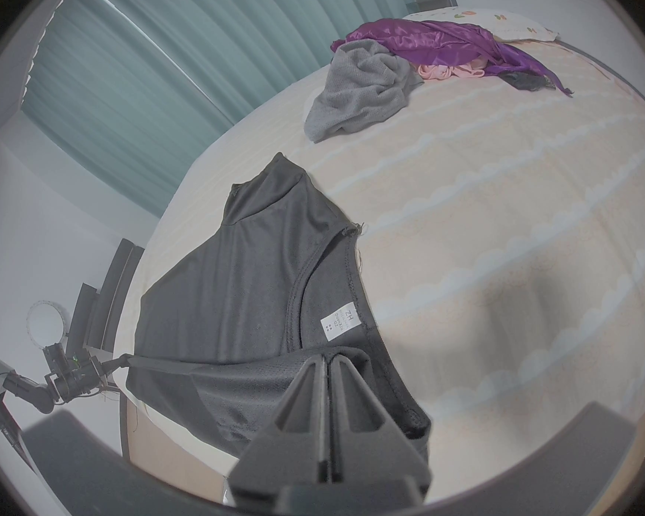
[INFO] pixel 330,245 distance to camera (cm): 18.7
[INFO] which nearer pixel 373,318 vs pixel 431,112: pixel 373,318
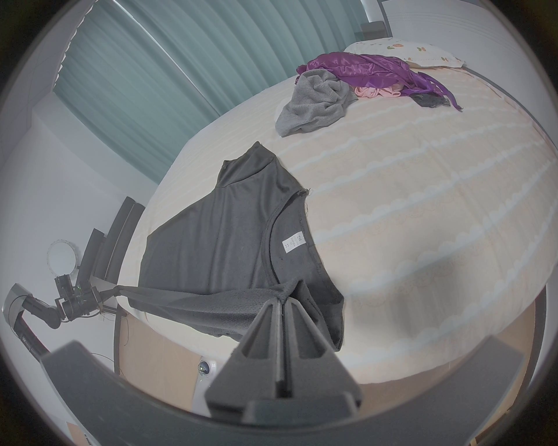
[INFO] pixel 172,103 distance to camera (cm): 113.7
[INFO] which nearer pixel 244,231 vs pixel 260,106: pixel 244,231
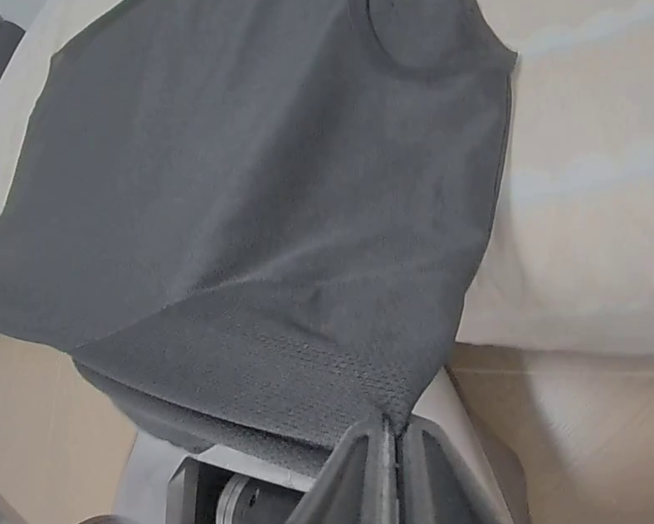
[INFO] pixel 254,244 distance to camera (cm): 22.4
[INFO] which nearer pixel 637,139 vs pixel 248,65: pixel 637,139
